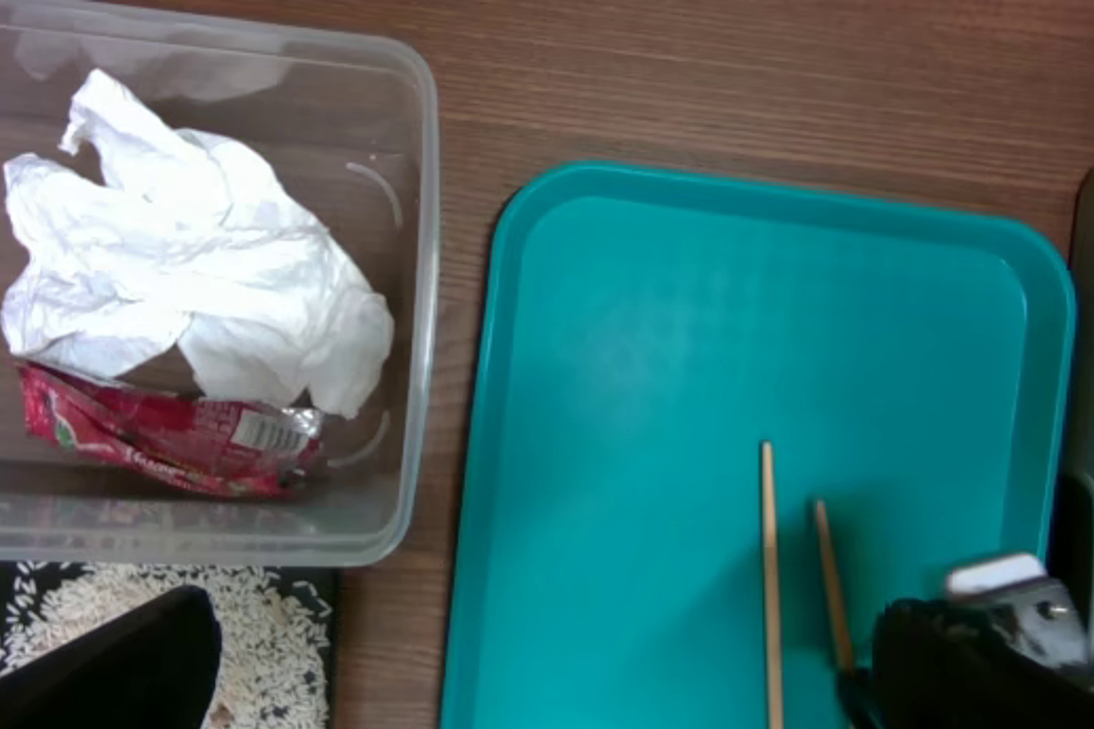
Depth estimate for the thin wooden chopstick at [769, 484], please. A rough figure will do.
0.35 meters
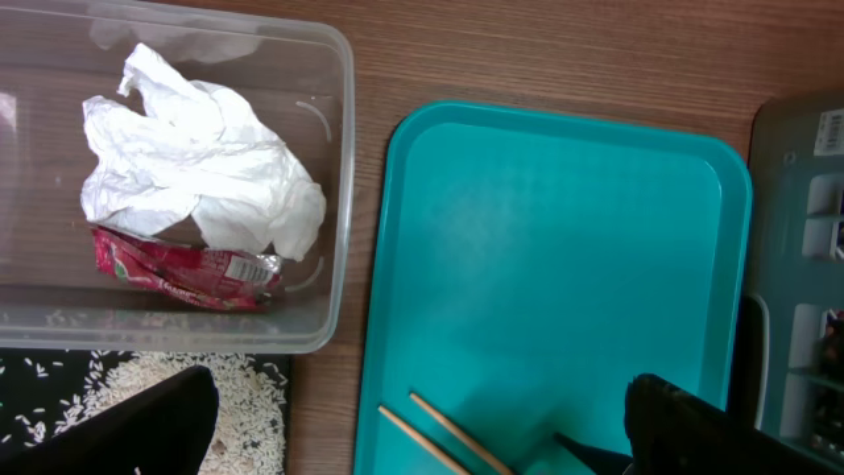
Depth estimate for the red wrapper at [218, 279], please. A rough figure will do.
0.31 meters
